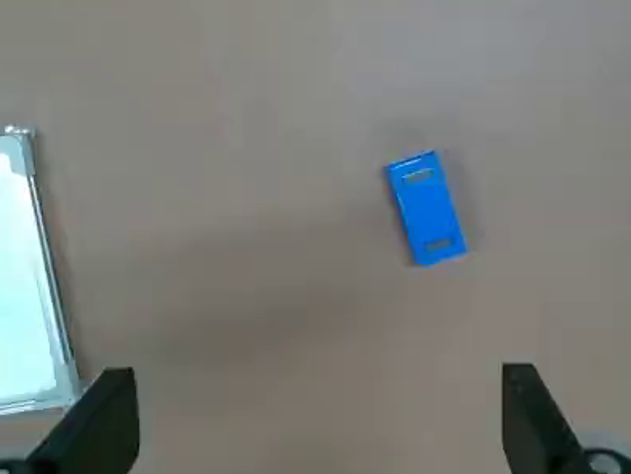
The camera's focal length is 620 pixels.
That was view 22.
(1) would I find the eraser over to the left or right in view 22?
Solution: right
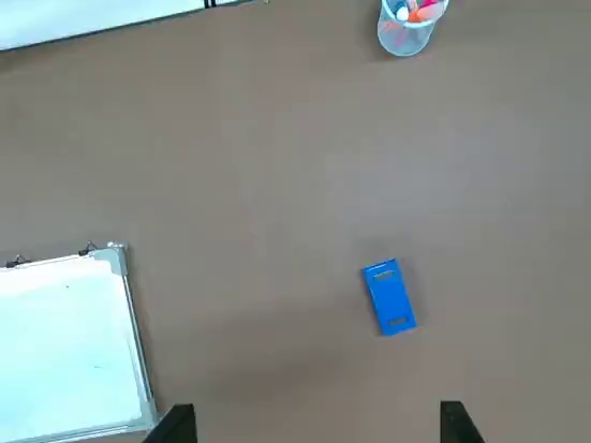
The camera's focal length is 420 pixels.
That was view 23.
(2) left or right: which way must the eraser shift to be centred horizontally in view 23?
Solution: left
